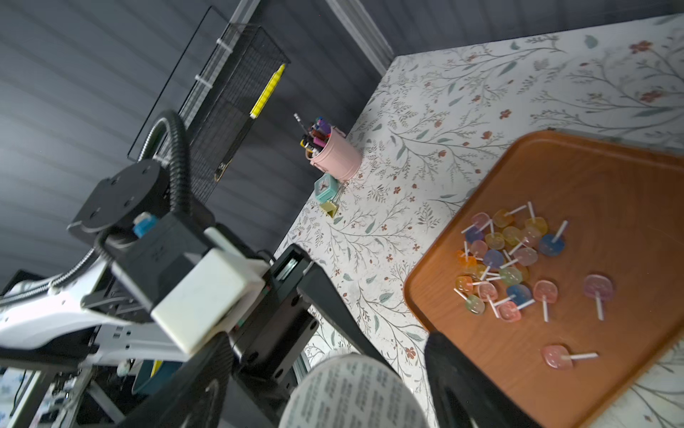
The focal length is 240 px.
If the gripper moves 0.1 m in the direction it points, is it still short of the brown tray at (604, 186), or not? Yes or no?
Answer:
Yes
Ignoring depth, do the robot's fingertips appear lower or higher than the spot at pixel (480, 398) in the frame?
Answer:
Higher
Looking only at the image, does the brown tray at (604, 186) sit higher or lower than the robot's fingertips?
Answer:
Higher
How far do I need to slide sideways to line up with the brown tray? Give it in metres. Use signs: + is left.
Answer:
-0.306
